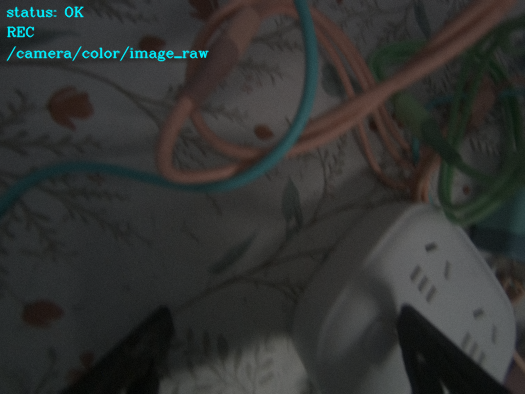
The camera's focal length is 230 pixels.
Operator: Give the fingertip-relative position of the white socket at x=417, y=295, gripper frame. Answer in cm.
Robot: right 5.8cm; up 0.5cm; forward 0.7cm
